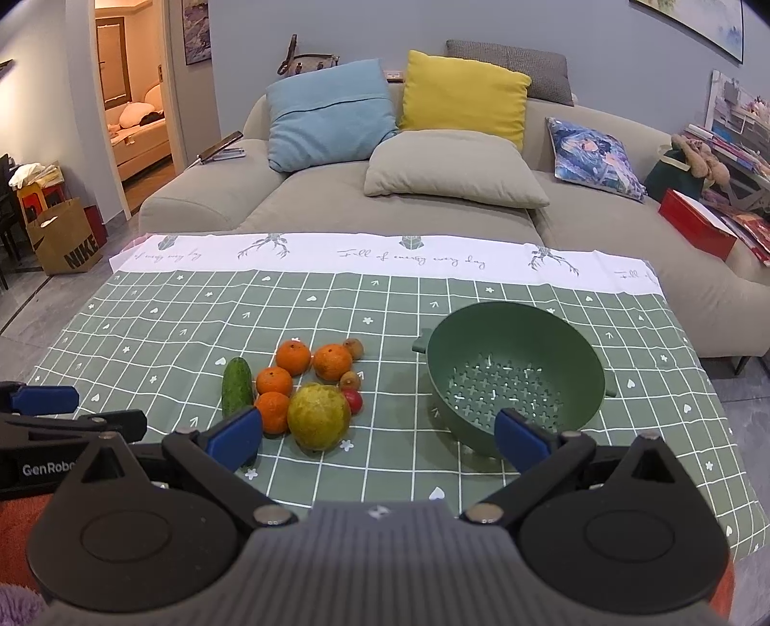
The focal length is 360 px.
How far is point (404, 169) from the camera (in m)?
0.820
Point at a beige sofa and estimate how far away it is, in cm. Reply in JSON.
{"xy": [337, 193], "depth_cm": 88.5}
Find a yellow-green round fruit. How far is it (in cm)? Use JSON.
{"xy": [319, 417], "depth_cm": 33.3}
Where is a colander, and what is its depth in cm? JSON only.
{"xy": [515, 381], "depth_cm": 43.4}
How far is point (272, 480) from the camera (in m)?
0.335
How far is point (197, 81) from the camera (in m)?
2.039
